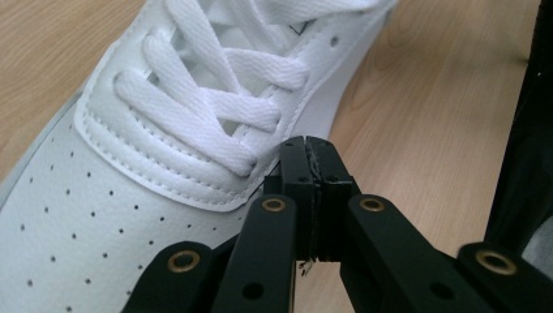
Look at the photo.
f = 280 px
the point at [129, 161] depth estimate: 0.098 meters
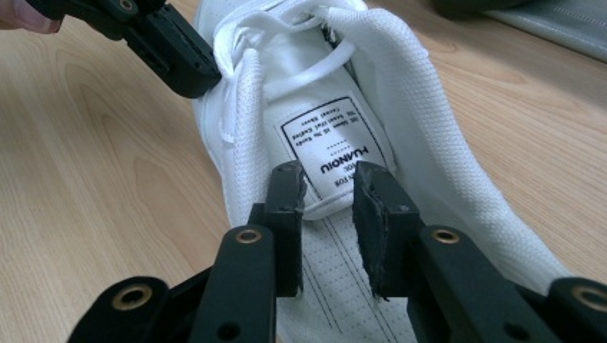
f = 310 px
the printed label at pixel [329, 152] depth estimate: 0.136 meters
